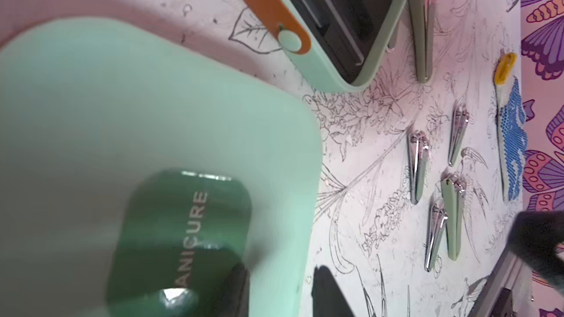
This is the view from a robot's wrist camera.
**Question:** how much to nudge the hand left or right for the mint-green case at (98, 108)
Report lengths in millimeters.
**Answer:** 43mm to the left.

